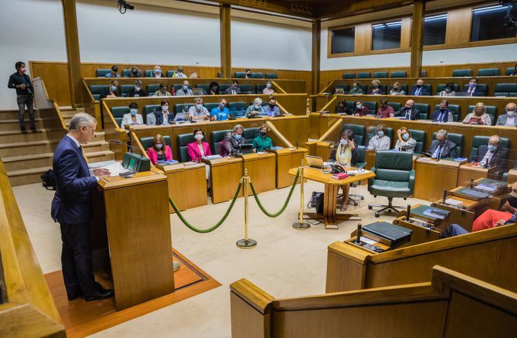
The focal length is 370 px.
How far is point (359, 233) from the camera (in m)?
2.527
